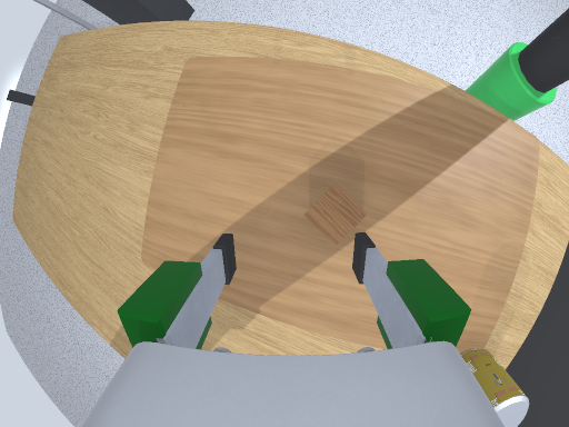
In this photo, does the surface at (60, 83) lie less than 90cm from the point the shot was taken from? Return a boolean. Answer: true
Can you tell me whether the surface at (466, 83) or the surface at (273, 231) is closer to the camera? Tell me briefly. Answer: It's the surface at (273, 231).
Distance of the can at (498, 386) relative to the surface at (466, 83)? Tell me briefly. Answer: Estimated: 112.7cm.
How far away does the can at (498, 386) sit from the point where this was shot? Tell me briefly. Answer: The can at (498, 386) sits about 14.4cm away.
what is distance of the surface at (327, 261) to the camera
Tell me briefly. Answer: Somewhere near 26.1cm.
